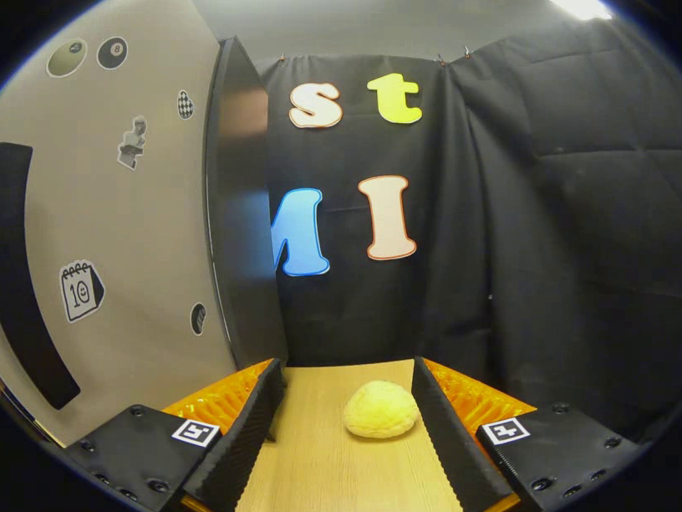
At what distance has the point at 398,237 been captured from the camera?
84.2 centimetres

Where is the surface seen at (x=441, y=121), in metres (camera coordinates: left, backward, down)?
(-0.372, -0.824, -0.565)

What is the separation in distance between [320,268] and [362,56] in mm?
1034

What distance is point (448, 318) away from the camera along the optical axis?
0.825 m

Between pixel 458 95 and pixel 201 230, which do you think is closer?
pixel 201 230

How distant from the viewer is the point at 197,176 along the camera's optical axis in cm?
31.0

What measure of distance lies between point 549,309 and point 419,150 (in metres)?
0.715

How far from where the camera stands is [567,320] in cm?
50.3

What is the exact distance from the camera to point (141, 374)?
0.170 meters

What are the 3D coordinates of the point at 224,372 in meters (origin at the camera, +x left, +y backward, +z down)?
(0.169, -0.326, 0.191)

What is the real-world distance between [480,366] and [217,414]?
3.070 feet

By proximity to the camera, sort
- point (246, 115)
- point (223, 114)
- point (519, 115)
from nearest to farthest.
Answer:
point (223, 114) < point (246, 115) < point (519, 115)

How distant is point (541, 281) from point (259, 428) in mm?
765

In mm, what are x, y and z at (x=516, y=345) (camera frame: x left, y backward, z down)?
(-523, -628, 306)

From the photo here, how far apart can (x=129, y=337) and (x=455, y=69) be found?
4.243 ft

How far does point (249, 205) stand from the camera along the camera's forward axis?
1.610ft

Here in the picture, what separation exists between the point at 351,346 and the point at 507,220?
679mm

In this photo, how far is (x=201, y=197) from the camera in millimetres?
325

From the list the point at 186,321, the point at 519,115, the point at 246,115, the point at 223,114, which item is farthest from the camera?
the point at 519,115

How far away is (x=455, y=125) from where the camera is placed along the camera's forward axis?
31.27 inches

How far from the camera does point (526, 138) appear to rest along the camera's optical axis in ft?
1.861

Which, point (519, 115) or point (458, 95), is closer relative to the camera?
point (519, 115)

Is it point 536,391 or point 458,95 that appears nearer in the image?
point 536,391
